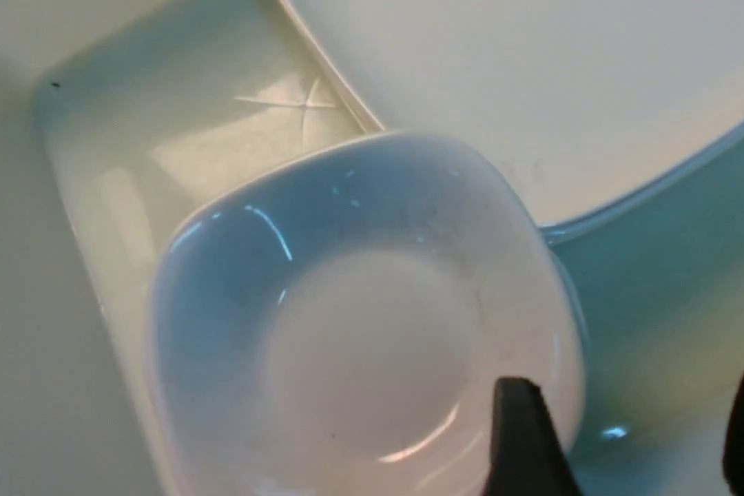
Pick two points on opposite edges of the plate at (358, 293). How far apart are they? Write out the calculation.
Actual size ≈ 13.2 cm
Opposite edges: (151, 314), (572, 314)
Size in pixels = 572 - 151 = 421 px
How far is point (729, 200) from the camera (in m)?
0.286
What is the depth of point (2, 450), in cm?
24.2
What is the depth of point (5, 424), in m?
0.249
